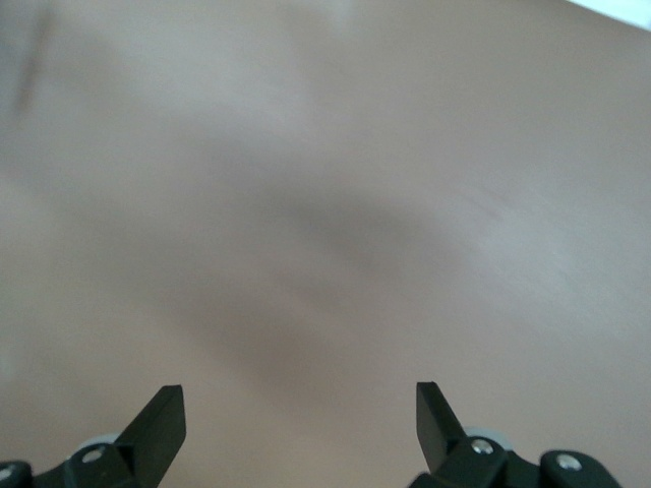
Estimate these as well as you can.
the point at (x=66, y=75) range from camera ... 24.0 inches.
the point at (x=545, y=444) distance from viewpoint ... 17.7 inches.
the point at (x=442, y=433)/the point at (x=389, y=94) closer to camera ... The point at (x=442, y=433).
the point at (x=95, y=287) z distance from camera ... 24.2 inches.
